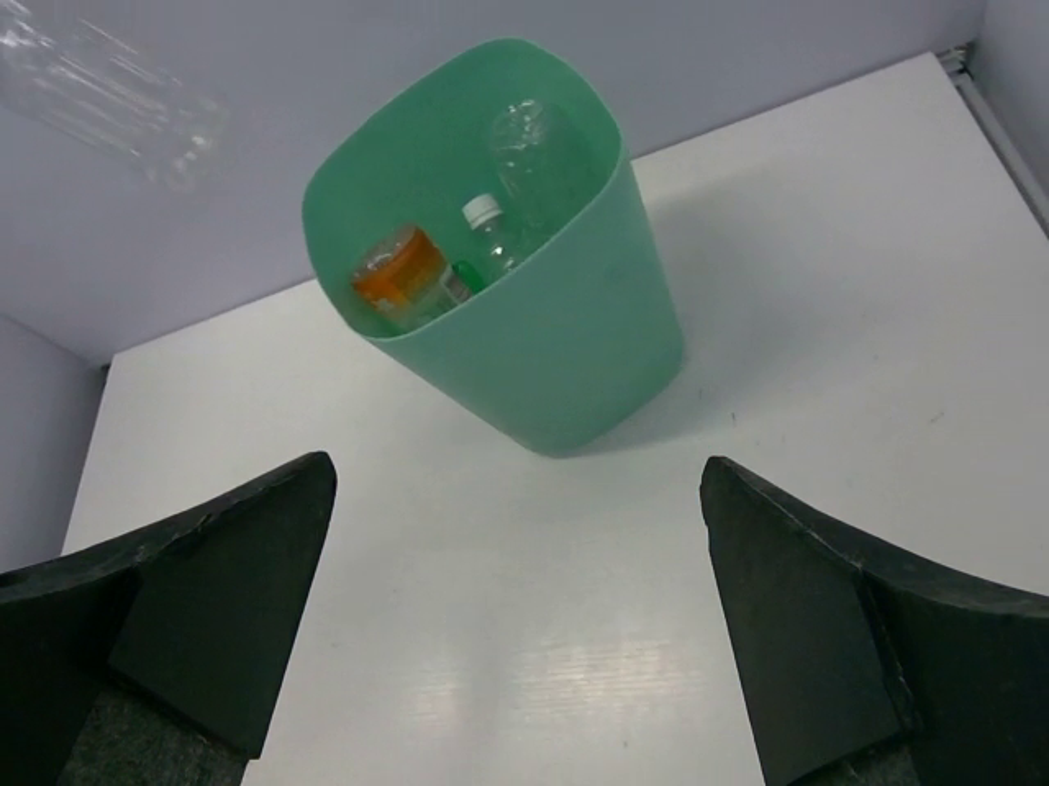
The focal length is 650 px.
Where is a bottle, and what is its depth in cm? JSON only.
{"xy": [405, 279], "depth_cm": 44.3}
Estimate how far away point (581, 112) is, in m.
0.441
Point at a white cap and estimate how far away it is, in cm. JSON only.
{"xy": [482, 208], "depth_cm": 53.2}
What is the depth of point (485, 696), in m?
0.520
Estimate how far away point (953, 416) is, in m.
0.474
